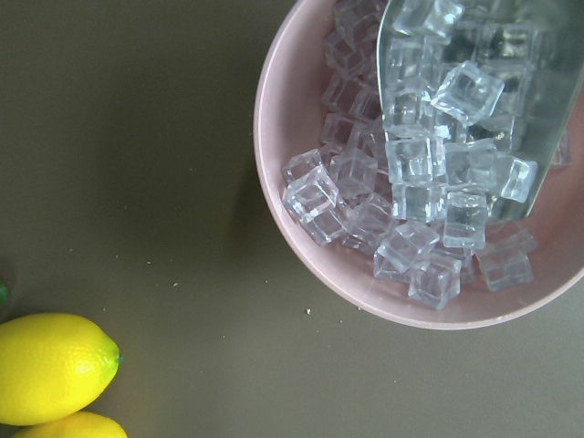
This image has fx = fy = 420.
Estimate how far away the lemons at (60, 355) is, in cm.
26.0
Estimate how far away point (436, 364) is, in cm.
32.6
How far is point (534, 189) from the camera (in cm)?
22.6
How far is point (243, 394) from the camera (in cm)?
32.2
